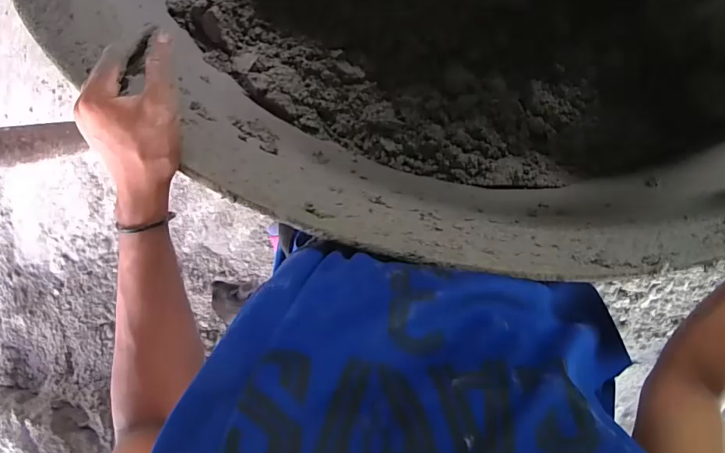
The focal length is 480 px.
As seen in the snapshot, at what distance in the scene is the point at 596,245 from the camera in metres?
0.363

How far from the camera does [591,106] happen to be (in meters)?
0.709

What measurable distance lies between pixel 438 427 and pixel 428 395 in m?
0.022

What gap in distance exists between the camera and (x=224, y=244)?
5.165 feet

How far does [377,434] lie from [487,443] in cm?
5.0

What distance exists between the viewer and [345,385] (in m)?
0.232

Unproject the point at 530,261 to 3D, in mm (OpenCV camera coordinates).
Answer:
(124, 28, 344)

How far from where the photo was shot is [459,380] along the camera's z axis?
237 millimetres

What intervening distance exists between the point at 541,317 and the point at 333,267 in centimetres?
15.3

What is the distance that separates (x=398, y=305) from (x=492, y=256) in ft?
0.357

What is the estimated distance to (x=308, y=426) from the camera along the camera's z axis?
204 mm

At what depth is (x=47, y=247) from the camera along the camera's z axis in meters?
1.741

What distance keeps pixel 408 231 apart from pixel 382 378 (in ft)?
0.494

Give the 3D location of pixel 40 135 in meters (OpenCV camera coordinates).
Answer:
(-0.326, -0.079, 0.403)

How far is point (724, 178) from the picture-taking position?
0.449 m

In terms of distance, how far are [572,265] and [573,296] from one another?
1.24 inches

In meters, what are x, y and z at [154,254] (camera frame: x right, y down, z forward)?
(-0.155, 0.025, 0.340)

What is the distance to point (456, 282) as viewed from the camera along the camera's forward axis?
0.985 feet
